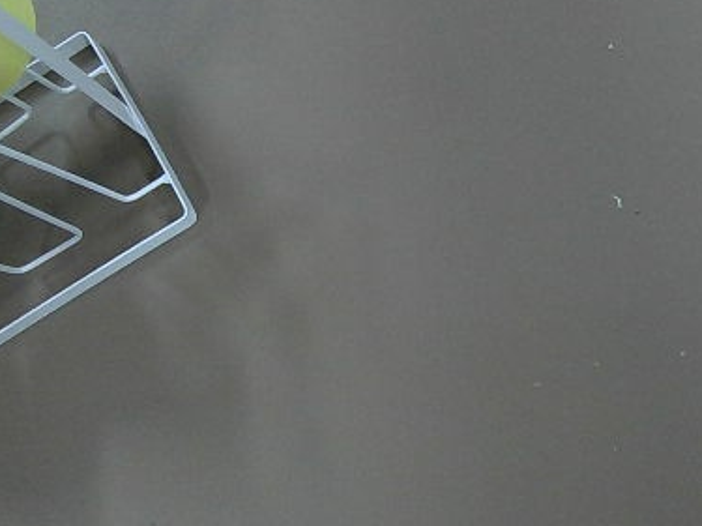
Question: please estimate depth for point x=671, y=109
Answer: Approx. 451mm.

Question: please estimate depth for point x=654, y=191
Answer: Approx. 445mm.

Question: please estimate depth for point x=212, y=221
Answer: Approx. 489mm.

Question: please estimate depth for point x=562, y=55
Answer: Approx. 468mm.

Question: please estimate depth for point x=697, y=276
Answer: Approx. 434mm.

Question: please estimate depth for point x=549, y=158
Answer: Approx. 459mm.

